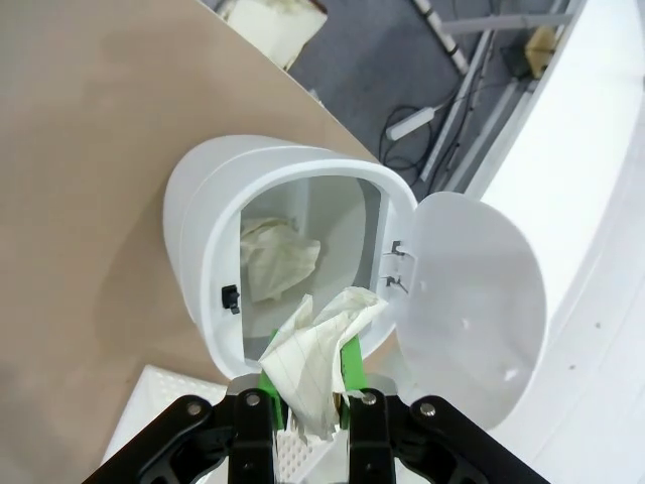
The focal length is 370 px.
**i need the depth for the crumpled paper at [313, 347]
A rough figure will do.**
Around 124 mm.

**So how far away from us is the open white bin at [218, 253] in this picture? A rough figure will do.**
Around 154 mm.

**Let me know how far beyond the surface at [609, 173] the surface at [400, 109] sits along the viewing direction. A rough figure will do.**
Around 630 mm.

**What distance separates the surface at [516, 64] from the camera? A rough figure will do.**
Around 1693 mm.

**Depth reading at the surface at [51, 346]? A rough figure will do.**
Around 243 mm.

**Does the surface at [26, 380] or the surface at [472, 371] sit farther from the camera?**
The surface at [26, 380].

